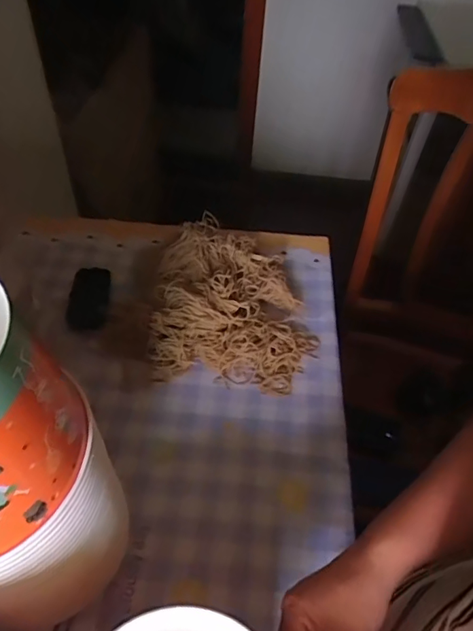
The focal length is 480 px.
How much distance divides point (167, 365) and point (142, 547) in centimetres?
22.0

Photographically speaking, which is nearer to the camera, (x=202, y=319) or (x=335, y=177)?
(x=202, y=319)

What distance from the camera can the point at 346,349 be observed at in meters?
1.15

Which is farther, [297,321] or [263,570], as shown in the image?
[297,321]

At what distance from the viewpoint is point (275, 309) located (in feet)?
2.38

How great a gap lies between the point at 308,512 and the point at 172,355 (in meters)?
0.25

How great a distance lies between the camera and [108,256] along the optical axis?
812mm

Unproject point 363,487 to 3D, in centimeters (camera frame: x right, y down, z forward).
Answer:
(24.6, 33.5, 93.0)

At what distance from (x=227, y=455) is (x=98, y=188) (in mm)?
1394

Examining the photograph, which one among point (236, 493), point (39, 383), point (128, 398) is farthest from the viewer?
point (128, 398)

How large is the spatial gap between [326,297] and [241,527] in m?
0.38

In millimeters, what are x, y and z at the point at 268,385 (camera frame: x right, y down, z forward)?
(43, 94, 644)

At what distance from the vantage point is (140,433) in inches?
23.26

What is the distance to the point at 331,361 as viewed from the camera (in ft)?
2.23

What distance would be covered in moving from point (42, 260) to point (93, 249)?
0.293 ft

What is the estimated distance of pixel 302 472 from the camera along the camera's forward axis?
22.54 inches

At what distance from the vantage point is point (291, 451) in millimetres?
585

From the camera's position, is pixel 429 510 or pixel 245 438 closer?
pixel 429 510

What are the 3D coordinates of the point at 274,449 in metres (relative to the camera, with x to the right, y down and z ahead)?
(0.046, 0.163, 0.586)

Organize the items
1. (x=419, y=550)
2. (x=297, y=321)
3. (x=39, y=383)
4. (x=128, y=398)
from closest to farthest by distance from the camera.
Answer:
(x=39, y=383) → (x=419, y=550) → (x=128, y=398) → (x=297, y=321)

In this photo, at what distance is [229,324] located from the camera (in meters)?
0.66

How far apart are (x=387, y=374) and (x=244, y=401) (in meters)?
0.62

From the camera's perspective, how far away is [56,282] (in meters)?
0.77
